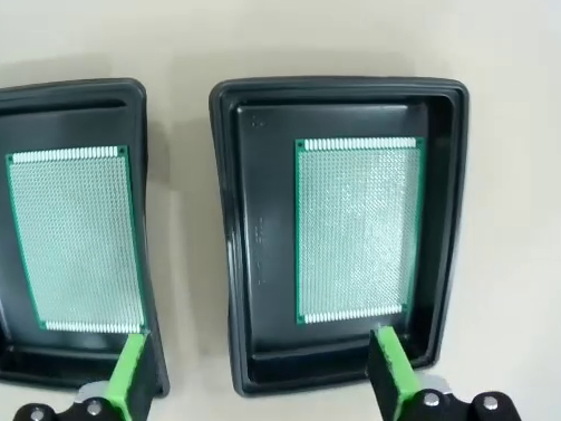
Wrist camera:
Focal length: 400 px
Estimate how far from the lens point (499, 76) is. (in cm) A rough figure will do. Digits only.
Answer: 23
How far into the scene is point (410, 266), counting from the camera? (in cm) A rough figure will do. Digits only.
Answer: 26
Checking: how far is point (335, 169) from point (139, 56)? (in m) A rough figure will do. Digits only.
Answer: 0.13
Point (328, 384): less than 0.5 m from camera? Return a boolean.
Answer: True
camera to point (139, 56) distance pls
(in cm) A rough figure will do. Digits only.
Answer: 20
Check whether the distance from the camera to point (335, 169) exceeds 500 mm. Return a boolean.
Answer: False
